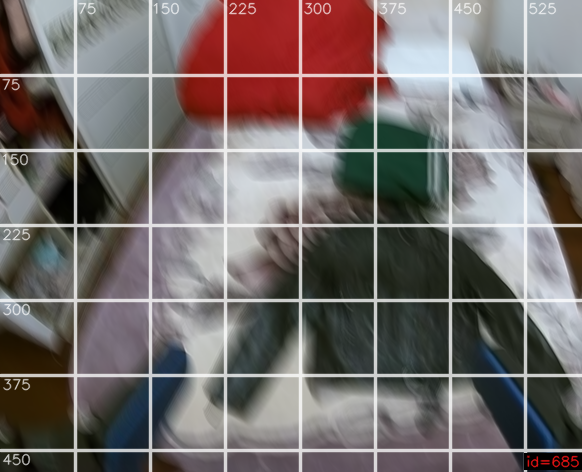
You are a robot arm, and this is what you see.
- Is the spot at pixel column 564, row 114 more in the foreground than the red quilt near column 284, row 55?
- no
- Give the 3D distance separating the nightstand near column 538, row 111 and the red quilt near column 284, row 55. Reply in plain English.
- Straight line: 173 cm.
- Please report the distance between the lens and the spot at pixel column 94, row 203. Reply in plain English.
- It's 212 cm away.
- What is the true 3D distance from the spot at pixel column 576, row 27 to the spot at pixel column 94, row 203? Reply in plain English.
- It comes to 355 cm.
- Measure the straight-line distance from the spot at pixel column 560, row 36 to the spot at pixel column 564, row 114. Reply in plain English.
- 58 cm
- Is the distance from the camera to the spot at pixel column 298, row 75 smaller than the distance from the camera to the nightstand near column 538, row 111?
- yes
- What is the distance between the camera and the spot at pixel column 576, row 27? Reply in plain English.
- Roughly 131 cm from the viewpoint.
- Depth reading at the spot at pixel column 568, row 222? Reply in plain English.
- About 177 cm from the camera.
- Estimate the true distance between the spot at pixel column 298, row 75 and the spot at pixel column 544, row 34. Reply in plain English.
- My estimate is 171 cm.
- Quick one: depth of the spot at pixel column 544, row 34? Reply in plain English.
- Around 146 cm.
